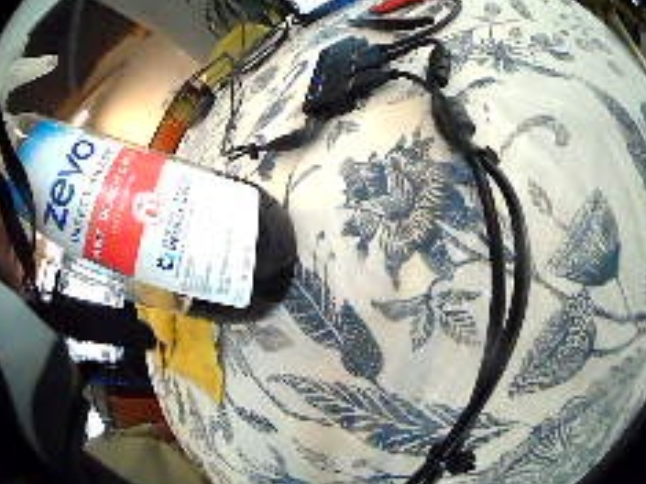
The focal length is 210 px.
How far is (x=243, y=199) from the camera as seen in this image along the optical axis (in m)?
0.11

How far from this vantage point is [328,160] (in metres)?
0.14

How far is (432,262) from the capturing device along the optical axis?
0.276 feet

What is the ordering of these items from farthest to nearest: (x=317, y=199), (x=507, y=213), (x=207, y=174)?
(x=317, y=199) → (x=207, y=174) → (x=507, y=213)

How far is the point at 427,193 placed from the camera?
0.301 feet

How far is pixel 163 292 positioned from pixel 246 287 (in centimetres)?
4.0

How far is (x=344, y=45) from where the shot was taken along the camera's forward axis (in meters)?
0.14

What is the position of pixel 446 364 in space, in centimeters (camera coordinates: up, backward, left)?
(-5.1, -7.0, -5.0)

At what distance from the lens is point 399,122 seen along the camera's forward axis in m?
0.11

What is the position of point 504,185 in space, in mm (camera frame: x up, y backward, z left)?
(19, -58, -67)

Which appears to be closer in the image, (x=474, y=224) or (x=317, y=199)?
(x=474, y=224)

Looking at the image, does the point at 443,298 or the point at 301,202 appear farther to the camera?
the point at 301,202

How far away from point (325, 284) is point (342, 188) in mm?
59

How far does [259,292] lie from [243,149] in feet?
0.51

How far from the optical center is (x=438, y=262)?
8.2 centimetres

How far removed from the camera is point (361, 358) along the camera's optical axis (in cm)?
9.3

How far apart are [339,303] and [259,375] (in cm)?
8.4

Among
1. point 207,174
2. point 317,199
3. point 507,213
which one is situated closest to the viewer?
point 507,213

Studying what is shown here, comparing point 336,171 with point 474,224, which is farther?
point 336,171

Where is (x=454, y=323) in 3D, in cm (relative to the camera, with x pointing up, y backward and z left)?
(-3.4, -7.3, -5.3)

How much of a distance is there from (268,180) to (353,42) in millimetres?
149

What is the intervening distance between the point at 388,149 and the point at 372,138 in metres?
0.02

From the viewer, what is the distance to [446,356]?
0.233ft
